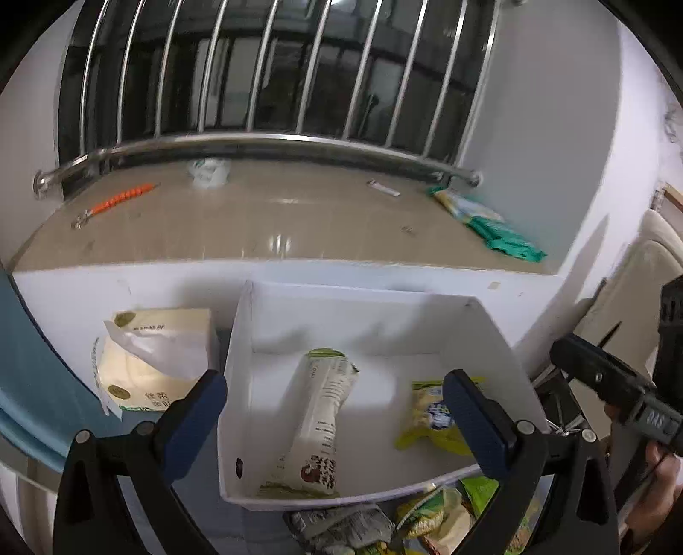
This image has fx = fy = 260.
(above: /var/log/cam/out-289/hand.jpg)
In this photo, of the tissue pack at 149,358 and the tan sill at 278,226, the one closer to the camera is the tissue pack.
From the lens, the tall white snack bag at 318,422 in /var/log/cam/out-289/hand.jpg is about 22 cm away.
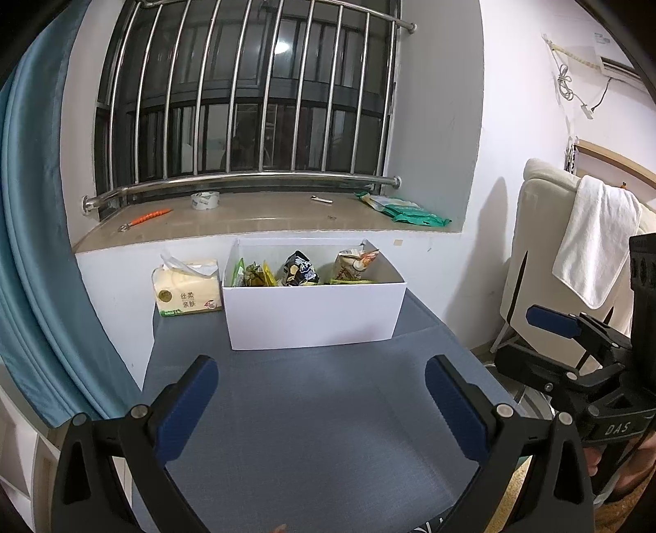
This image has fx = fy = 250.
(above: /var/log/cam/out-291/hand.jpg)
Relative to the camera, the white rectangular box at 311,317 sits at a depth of 38 cm.
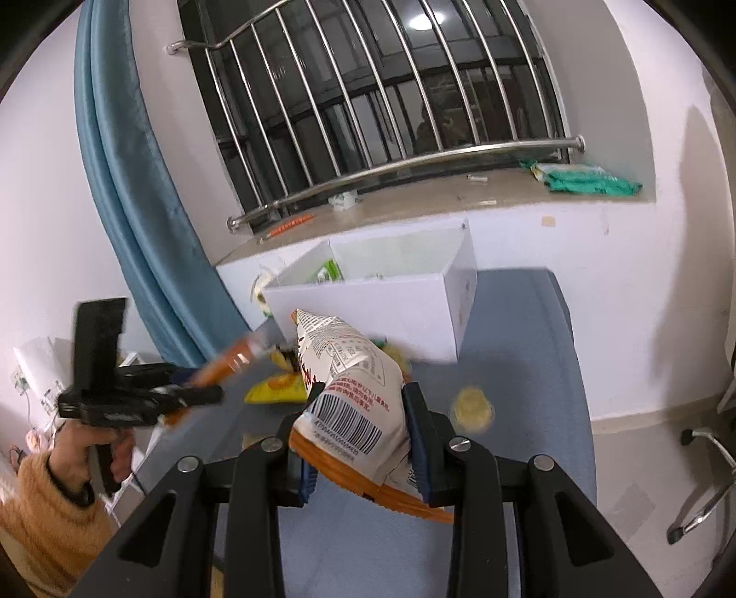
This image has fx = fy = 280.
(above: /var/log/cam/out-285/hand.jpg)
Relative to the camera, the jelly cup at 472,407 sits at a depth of 25 cm.
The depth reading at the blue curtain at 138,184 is 52 cm.
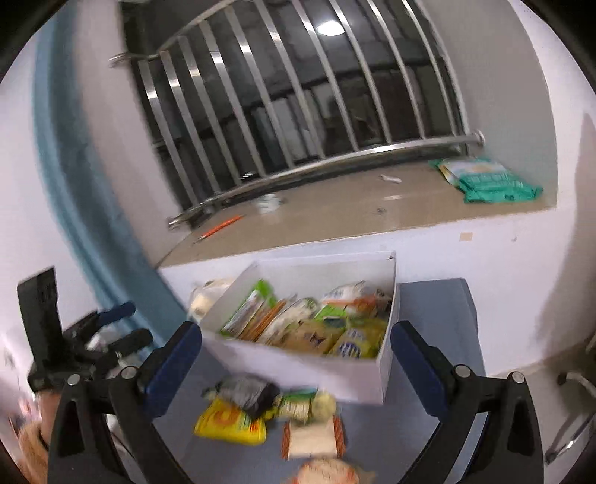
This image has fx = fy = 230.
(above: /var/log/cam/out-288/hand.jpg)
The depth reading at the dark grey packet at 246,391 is 28 cm.
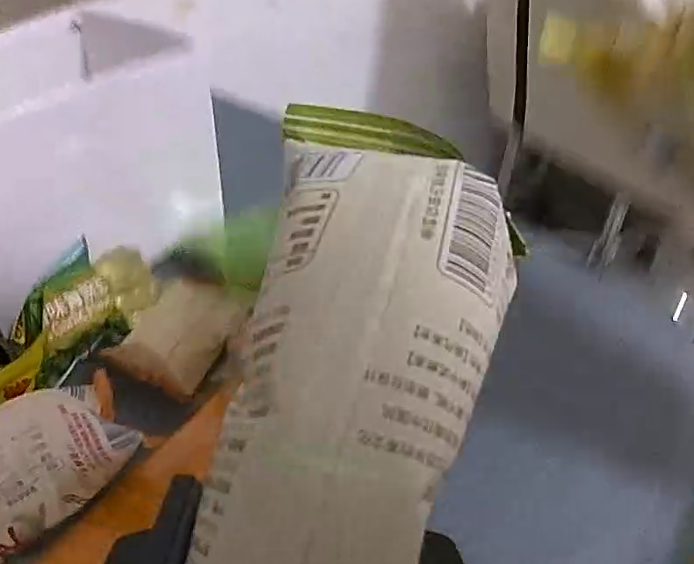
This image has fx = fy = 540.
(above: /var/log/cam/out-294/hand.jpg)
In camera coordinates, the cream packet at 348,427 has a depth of 8 cm.
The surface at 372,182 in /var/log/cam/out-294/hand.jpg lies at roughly 10 cm from the camera.
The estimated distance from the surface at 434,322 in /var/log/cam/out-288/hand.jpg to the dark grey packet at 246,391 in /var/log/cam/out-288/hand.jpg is 32 cm.
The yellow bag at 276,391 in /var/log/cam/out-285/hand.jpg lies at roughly 35 cm from the camera.
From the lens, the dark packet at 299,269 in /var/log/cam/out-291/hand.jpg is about 47 cm away.
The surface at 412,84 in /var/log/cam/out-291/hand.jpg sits 81 cm from the camera.
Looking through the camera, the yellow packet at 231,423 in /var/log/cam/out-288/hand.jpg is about 26 cm away.
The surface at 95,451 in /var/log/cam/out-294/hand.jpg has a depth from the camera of 15 cm.
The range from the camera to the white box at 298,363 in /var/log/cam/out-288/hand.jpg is 24 cm.
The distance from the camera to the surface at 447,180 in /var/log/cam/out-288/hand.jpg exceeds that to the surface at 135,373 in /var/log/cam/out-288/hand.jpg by 44 cm.
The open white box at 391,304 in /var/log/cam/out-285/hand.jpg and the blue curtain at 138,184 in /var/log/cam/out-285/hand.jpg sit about 76 cm from each other.
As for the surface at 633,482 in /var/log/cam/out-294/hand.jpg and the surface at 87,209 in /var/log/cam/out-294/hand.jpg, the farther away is the surface at 87,209 in /var/log/cam/out-294/hand.jpg.
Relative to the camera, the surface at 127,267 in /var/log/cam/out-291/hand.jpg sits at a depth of 46 cm.
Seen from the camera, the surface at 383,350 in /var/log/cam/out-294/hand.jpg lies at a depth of 8 cm.
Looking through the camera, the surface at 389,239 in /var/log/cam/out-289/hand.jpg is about 40 cm away.
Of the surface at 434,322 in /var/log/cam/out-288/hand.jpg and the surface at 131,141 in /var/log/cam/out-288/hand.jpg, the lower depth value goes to the surface at 434,322 in /var/log/cam/out-288/hand.jpg.
